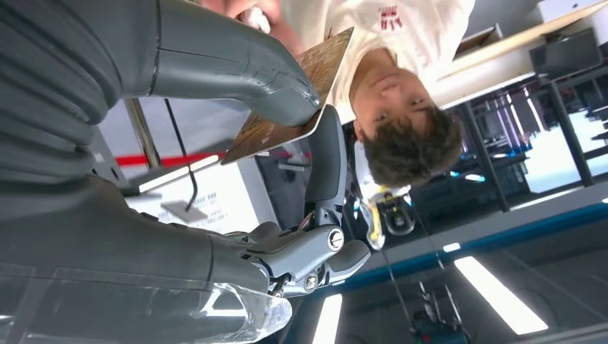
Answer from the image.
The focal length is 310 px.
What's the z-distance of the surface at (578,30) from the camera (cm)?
237.0 centimeters.
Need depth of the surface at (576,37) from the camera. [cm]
237.3 centimeters.
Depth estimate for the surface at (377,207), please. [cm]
191.9 centimeters.
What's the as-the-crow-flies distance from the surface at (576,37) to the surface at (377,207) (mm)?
2138 millimeters.
